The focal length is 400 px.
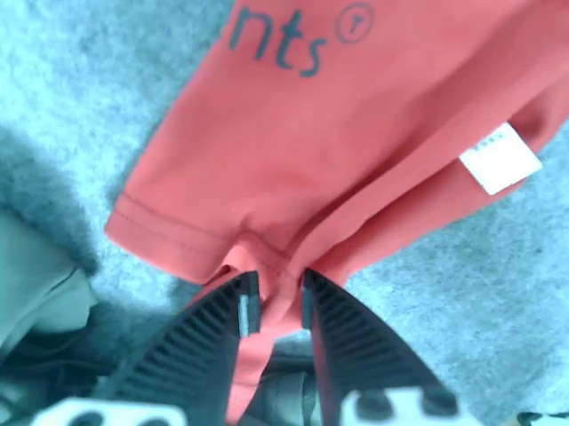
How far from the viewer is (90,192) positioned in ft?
0.455

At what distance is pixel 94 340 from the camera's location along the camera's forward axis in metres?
0.174

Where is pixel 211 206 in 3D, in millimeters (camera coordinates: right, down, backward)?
(-21, -1, -129)

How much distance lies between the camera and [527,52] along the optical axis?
114 mm

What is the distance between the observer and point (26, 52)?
115 millimetres

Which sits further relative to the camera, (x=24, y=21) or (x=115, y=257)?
(x=115, y=257)

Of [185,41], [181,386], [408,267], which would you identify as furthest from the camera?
[408,267]

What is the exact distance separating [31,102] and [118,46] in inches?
1.28

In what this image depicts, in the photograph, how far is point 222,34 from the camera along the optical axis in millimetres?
116

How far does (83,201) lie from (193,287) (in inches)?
2.07

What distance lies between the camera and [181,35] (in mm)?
116

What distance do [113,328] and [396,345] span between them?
0.413 feet

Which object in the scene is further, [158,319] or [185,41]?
[158,319]

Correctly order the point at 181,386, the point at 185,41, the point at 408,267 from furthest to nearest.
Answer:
1. the point at 408,267
2. the point at 185,41
3. the point at 181,386

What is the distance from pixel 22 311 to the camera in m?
0.133

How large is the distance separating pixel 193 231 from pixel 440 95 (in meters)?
0.089

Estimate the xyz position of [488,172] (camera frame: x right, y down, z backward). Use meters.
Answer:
(0.069, -0.012, -0.133)

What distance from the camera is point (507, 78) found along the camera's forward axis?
118mm

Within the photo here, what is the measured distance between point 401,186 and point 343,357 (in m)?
0.062

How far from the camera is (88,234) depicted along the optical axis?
14.8 cm

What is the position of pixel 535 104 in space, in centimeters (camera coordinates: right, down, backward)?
(8.1, -3.3, -12.7)

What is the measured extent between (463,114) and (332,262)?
0.204 feet

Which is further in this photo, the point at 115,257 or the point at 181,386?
the point at 115,257
